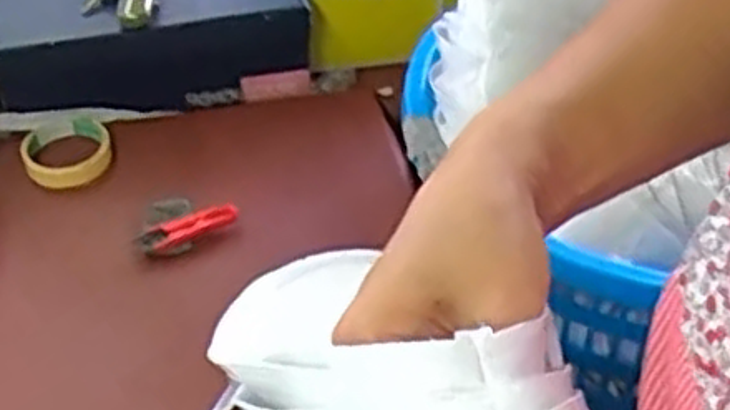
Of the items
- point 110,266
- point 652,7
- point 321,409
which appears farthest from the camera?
point 110,266

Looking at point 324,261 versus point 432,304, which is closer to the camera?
point 432,304

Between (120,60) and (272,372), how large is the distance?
706mm

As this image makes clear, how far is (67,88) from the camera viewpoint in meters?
1.01

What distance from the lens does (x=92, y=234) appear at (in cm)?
94.5

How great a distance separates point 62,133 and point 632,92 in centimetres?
71.3

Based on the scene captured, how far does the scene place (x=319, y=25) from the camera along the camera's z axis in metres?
1.07

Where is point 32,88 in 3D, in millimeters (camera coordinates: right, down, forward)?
(-326, -114, 1007)

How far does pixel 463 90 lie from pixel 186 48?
1.055 ft

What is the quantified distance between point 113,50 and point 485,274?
0.72 m

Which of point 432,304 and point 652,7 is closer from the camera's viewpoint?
point 432,304

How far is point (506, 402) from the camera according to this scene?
0.34m

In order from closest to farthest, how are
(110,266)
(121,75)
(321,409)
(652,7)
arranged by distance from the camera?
(321,409) < (652,7) < (110,266) < (121,75)

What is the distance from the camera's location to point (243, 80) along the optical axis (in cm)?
106.1

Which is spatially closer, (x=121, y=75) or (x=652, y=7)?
(x=652, y=7)

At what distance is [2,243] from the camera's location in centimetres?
93.6

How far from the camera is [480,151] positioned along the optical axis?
403 mm

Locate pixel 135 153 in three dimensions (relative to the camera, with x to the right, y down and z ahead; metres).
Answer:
(-0.226, -0.051, 1.017)

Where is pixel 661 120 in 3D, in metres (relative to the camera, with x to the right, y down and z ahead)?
(0.117, -0.033, 0.435)

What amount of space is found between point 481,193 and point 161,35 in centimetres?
68.9

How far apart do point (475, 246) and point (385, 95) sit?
0.73 meters

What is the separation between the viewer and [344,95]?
1077 mm

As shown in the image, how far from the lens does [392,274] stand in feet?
1.24
